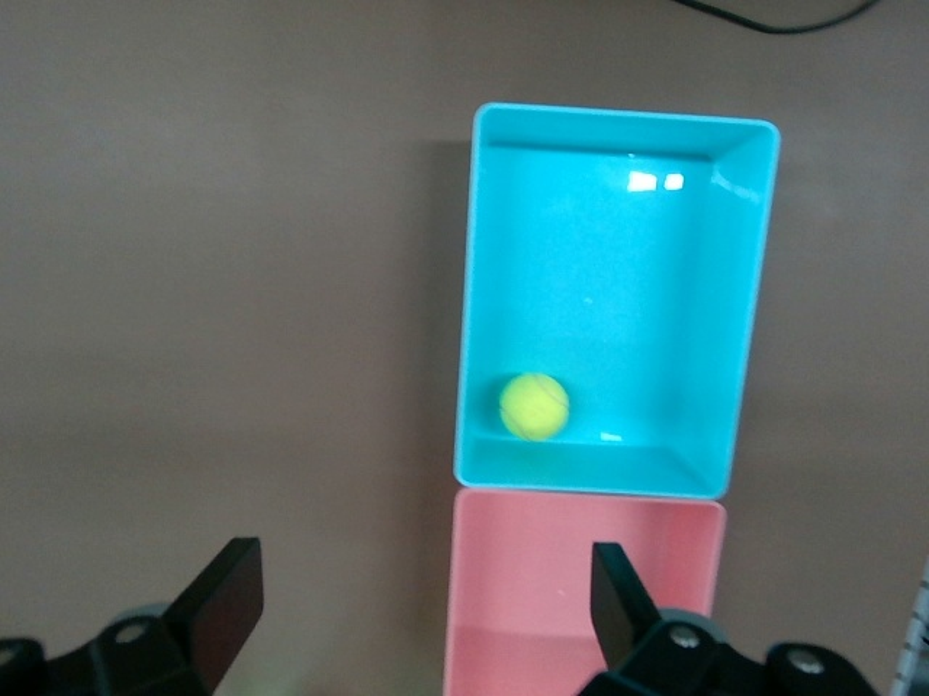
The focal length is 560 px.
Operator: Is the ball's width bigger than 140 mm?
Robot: No.
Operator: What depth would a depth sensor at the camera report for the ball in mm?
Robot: About 525 mm.
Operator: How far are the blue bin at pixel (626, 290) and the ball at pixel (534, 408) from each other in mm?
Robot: About 155 mm.
